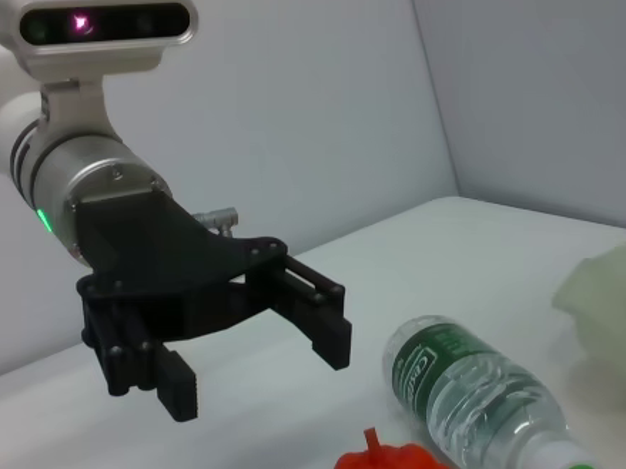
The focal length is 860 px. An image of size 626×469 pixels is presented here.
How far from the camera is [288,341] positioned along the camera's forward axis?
0.71 metres

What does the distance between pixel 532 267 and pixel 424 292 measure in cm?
9.2

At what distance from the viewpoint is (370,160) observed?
962mm

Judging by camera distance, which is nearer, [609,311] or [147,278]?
[147,278]

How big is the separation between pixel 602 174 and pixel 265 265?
46.6 centimetres

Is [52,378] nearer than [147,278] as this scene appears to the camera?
No

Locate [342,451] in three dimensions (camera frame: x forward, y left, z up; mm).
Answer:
(513, -18, -130)

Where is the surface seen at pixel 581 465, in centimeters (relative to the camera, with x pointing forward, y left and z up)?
(36.2, -11.4, -9.9)

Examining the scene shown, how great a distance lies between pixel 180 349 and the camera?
76.5cm

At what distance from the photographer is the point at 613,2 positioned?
0.64m

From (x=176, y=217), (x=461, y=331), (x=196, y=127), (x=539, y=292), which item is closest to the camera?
(x=176, y=217)

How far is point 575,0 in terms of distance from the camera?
683 mm

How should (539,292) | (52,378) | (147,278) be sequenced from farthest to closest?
1. (52,378)
2. (539,292)
3. (147,278)

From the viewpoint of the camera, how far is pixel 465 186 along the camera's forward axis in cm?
98.2

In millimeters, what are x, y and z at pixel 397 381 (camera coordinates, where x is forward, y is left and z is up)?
(490, -48, -84)

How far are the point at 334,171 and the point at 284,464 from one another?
0.48 meters

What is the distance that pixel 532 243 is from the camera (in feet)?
2.50

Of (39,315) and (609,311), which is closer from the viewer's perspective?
(609,311)

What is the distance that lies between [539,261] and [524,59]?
191 mm

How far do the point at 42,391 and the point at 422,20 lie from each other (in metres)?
0.54

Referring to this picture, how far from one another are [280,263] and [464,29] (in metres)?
0.56

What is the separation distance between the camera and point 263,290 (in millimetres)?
367

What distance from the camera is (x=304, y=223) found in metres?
0.95
